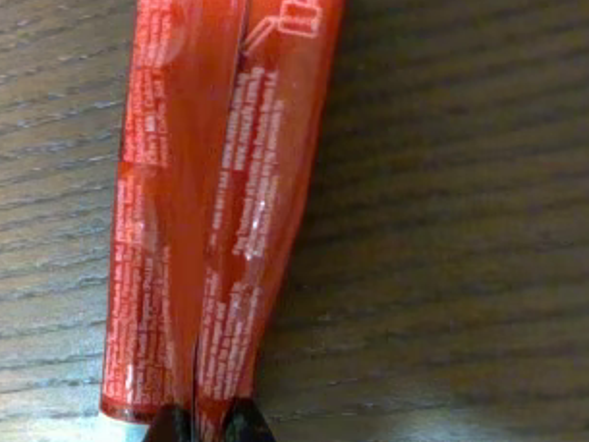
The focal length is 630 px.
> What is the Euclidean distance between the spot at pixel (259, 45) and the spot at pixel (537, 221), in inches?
1.8 in
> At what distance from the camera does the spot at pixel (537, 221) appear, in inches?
3.6 in
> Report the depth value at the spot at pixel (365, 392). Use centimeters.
9.7 cm
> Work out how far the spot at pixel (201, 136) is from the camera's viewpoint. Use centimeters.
8.8 cm
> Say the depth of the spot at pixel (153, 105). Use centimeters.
8.7 cm
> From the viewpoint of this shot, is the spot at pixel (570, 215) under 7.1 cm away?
no
